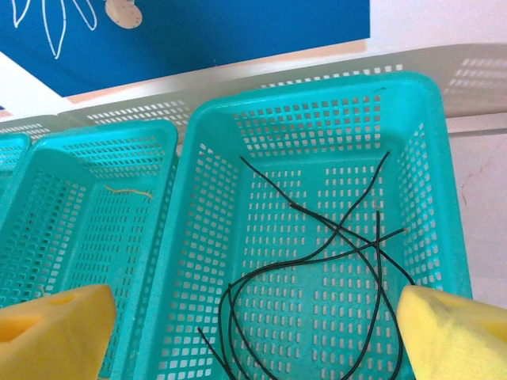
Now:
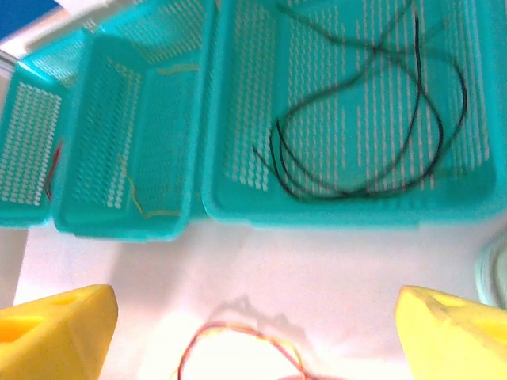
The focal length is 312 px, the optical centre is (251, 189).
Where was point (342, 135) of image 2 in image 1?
[298, 319]
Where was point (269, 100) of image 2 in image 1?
[223, 260]
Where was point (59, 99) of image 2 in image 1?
out of view
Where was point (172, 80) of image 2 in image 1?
[119, 201]
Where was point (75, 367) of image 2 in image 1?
on the gripper
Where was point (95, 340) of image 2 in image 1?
on the gripper
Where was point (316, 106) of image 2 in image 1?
[272, 276]
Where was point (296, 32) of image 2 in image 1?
[258, 186]
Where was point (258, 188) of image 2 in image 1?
[200, 375]
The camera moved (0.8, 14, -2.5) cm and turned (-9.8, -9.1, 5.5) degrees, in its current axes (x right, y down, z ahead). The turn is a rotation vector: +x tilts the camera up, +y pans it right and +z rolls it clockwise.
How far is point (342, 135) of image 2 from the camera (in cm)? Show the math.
Same point in image 1: (298, 319)
Lens distortion: small
With the camera's turn undone = (298, 319) rotated by (9.8, 9.1, -5.5) degrees = (356, 256)
Shift in y = 256 − 135 = 121 px
Pixels from centre = 256 − 189 = 67 px
Depth = (focal length × move down − pixels from centre × move ahead) / shift = (312 × 14 − 67 × (-2.5)) / 121 = (4368 − (-167.5)) / 121 = 4535.5 / 121 = 37.5 cm
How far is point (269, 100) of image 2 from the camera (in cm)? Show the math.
Same point in image 1: (223, 260)
Lens distortion: small
With the camera's turn undone = (223, 260) rotated by (9.8, 9.1, -5.5) degrees = (277, 205)
Shift in y = 205 − 100 = 105 px
Pixels from centre = 205 − 189 = 16 px
Depth = (focal length × move down − pixels from centre × move ahead) / shift = (312 × 14 − 16 × (-2.5)) / 105 = (4368 − (-40)) / 105 = 4408 / 105 = 42.0 cm
